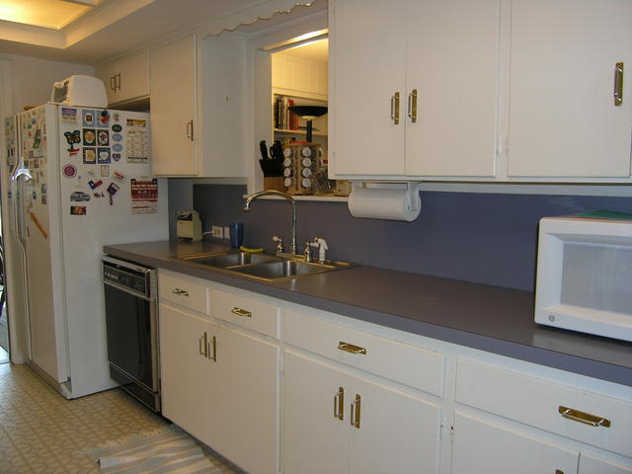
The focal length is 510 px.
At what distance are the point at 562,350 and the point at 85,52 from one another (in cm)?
350

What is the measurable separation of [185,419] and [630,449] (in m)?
2.05

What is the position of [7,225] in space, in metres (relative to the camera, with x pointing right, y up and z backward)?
(-2.23, 0.08, -3.71)

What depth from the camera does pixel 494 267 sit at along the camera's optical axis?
2010 mm

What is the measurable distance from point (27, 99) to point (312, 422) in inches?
126

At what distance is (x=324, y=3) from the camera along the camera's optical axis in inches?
96.0

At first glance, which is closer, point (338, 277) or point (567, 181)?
point (567, 181)

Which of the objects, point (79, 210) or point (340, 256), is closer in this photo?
point (340, 256)

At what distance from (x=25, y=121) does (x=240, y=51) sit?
56.7 inches

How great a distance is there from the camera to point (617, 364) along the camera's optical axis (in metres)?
1.16

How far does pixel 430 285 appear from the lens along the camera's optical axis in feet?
6.64

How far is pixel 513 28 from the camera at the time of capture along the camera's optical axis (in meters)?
1.57

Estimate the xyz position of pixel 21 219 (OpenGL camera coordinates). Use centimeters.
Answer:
(-198, 12, -345)

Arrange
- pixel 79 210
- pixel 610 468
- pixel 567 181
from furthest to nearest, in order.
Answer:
pixel 79 210 → pixel 567 181 → pixel 610 468

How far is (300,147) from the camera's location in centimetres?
282

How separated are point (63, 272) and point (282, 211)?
1387 millimetres

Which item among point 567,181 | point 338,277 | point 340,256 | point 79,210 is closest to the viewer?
point 567,181

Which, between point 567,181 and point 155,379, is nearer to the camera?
point 567,181

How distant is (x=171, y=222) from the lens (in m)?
3.65

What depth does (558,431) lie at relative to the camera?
4.12ft

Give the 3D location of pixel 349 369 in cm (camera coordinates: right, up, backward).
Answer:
(11, -45, -175)

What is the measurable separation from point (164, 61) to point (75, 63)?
3.96 ft

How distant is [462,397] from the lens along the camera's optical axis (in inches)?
56.8
